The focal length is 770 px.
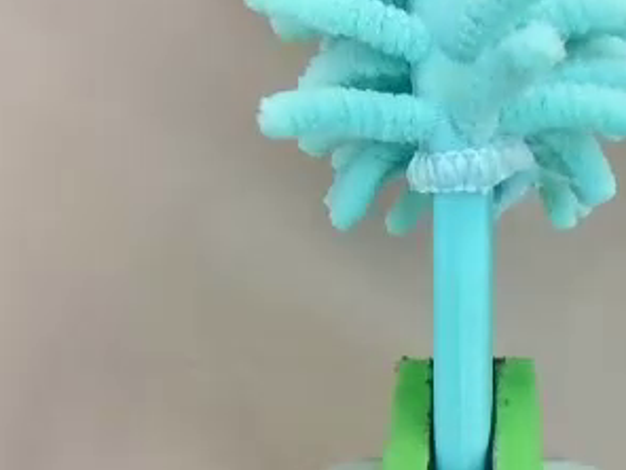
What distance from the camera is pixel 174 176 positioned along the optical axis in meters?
0.430

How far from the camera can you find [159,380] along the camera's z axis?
1.389ft

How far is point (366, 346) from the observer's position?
423 millimetres

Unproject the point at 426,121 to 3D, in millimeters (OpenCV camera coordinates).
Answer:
(16, -16, 109)

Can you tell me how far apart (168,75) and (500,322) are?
23.8cm

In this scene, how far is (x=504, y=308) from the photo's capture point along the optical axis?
423 mm

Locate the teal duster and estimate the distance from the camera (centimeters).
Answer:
[459,15], 10.3 centimeters

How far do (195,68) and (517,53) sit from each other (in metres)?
0.357

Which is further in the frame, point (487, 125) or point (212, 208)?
point (212, 208)

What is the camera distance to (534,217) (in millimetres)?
426

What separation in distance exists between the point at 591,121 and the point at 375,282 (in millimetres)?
323

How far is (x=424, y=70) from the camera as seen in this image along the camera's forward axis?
10.8cm

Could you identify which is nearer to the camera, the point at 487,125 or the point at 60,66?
the point at 487,125

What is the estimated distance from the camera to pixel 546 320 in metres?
0.423

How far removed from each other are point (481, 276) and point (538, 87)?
0.030 metres

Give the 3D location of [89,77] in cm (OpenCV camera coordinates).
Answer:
(-13.4, -9.1, 43.4)

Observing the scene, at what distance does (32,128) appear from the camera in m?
0.433
